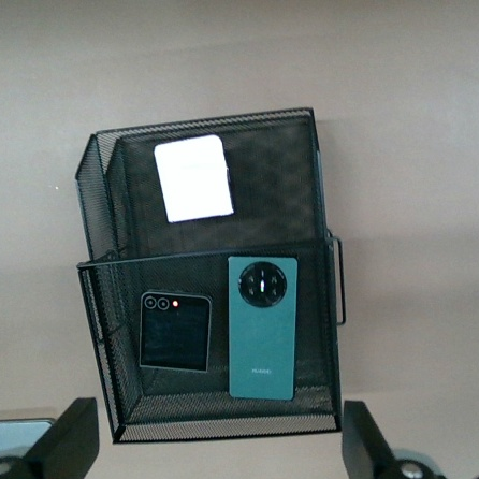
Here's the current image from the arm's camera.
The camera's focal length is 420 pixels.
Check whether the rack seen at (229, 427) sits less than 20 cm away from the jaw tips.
Nope.
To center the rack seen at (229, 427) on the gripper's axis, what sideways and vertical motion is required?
Left by 1.1 cm, then down by 15.3 cm.
